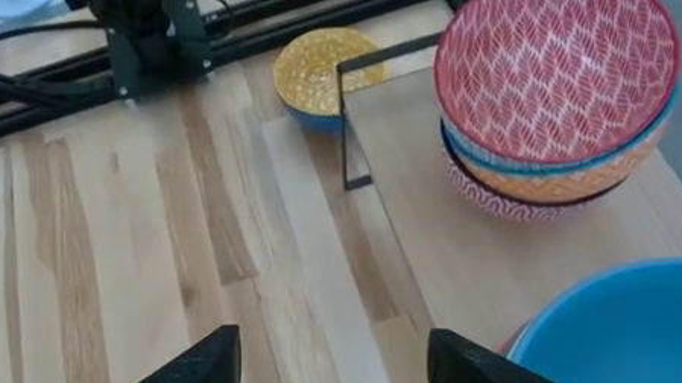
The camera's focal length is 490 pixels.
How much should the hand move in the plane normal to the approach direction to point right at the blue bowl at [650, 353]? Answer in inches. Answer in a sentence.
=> To center the blue bowl at [650, 353] on the tool axis, the gripper moves 6.8in right and 2.9in down.
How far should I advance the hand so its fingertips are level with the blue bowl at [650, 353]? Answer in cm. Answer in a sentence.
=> In the pointing direction, the distance still to close between the jaws and the blue bowl at [650, 353] is 12.1cm.
